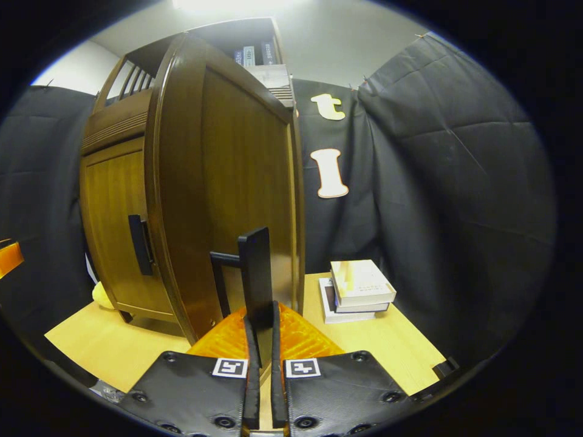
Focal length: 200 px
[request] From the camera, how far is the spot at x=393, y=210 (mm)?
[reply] 906 mm or so.
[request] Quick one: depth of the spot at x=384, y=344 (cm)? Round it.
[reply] Close to 39 cm.
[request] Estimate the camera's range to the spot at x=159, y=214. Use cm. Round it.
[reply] Roughly 10 cm from the viewpoint.
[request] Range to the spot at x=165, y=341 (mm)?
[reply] Maybe 370 mm.
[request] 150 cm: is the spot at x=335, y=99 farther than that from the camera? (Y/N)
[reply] N
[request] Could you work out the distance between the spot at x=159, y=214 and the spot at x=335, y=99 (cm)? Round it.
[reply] They're about 144 cm apart.
